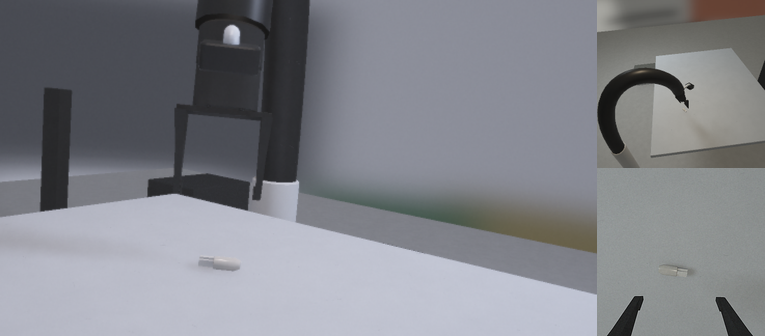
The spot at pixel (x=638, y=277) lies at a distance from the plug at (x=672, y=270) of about 5.6 cm.
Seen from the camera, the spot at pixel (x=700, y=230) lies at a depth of 19.4 cm.
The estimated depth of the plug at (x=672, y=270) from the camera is 19.0 cm.
